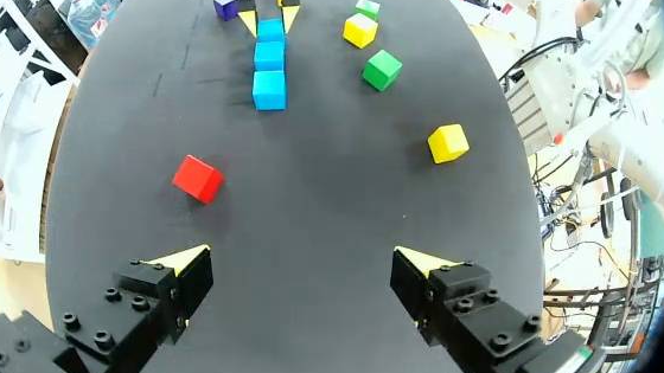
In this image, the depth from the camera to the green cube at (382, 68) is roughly 25 cm.
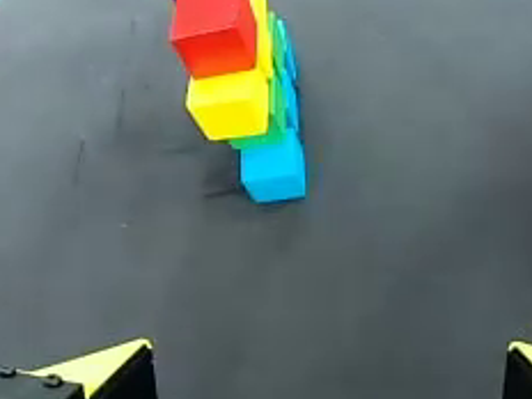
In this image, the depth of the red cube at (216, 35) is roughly 19 cm.
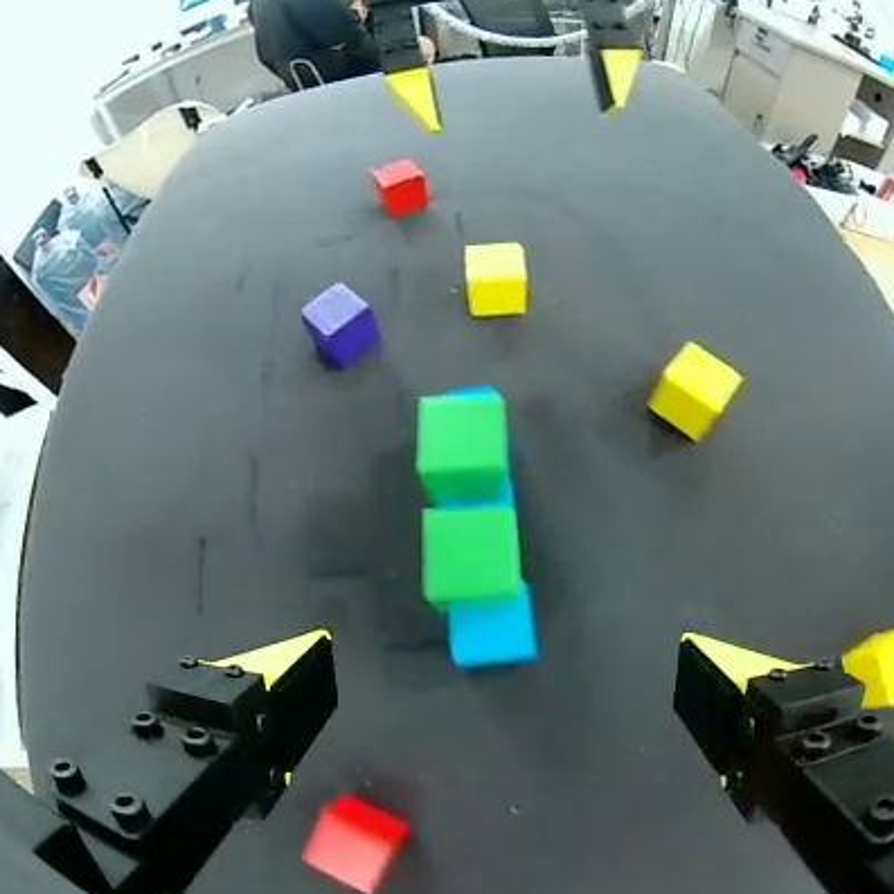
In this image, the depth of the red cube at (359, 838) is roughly 13 cm.
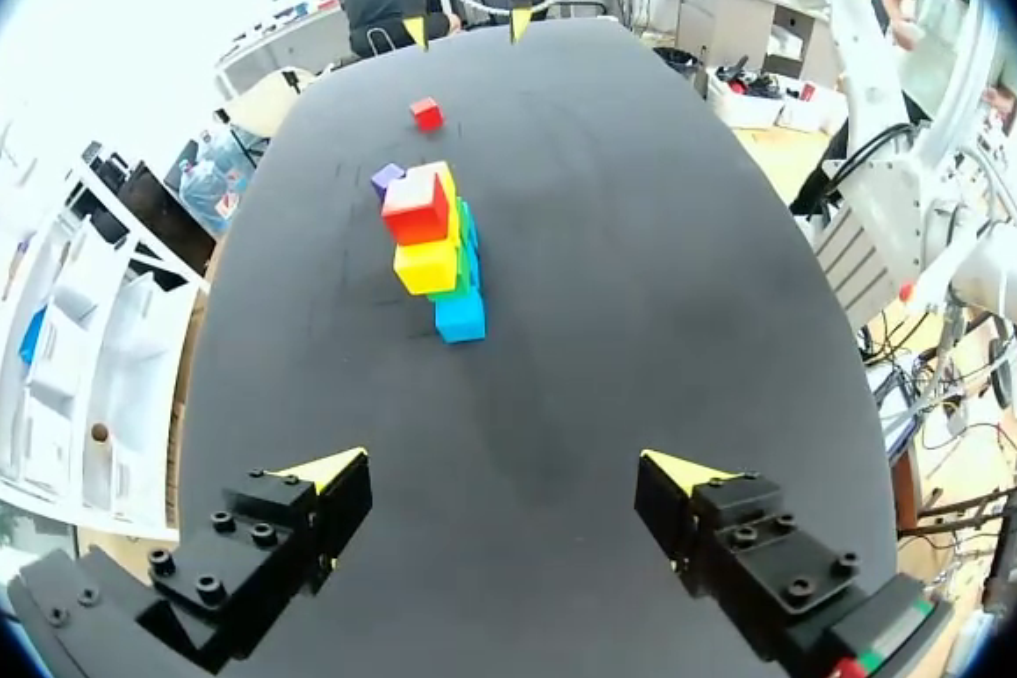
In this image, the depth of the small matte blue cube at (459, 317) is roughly 26 cm.
